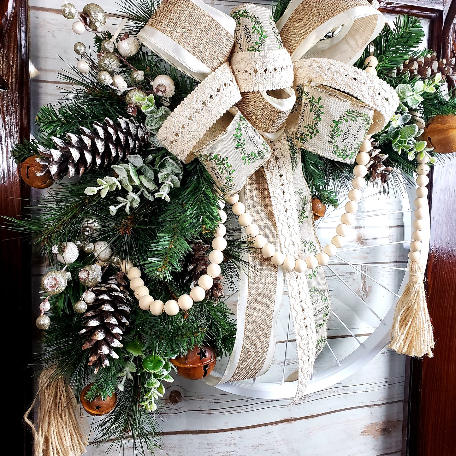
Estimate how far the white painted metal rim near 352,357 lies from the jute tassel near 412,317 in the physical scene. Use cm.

11.8 cm

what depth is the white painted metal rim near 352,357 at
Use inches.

25.9 in

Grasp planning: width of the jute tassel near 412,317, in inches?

1.8 in

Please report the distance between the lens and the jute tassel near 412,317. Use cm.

58.0 cm

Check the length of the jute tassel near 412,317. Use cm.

11.6 cm

